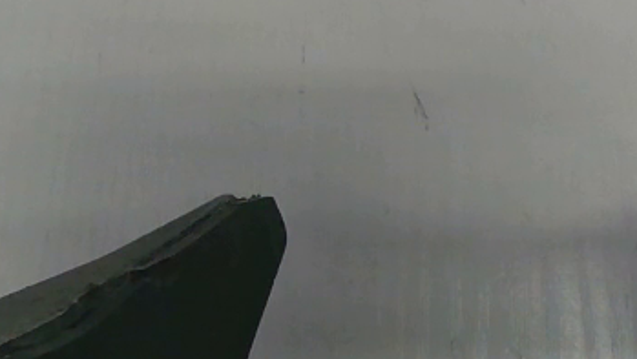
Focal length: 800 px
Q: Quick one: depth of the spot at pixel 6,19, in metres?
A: 0.180
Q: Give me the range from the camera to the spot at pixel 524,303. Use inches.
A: 6.0
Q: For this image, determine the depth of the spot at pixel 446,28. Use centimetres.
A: 16.7
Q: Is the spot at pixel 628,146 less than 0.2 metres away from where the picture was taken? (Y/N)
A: Y.
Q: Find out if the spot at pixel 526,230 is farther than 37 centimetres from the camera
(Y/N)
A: N.
